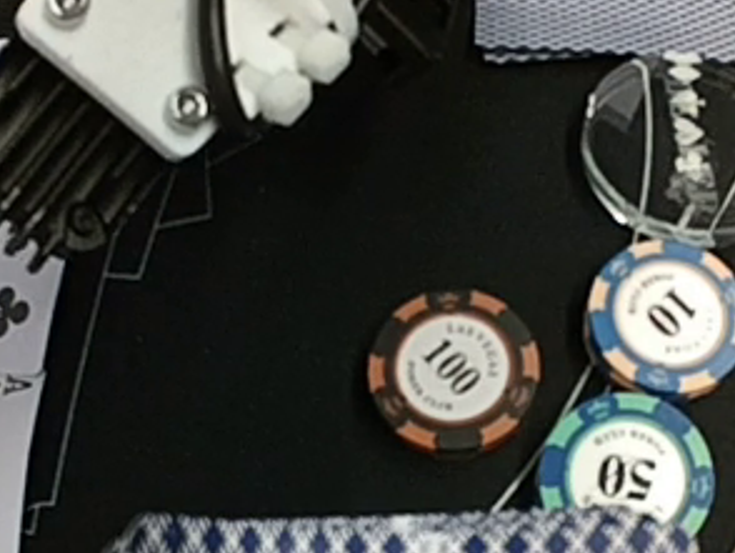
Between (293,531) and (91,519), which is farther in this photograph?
(91,519)

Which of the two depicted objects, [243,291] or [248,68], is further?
[243,291]

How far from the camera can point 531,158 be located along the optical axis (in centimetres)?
22.7

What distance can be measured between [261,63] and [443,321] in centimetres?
8.4

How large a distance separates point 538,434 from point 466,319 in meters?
0.032

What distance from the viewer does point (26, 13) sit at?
118mm

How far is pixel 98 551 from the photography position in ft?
0.642

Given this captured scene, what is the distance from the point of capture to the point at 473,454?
18.7 cm

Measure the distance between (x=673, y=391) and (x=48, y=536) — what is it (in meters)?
0.159

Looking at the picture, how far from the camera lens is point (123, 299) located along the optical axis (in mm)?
226

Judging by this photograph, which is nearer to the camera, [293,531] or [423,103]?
[293,531]

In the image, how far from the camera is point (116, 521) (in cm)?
19.8

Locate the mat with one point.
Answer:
[258,361]

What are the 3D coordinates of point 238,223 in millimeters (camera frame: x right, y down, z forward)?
(-35, -15, 231)

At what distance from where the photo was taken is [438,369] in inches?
7.63

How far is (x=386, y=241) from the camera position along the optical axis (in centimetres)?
22.1

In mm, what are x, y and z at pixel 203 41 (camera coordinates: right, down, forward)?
(-27, -38, 132)

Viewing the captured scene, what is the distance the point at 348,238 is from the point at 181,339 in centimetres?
5.1
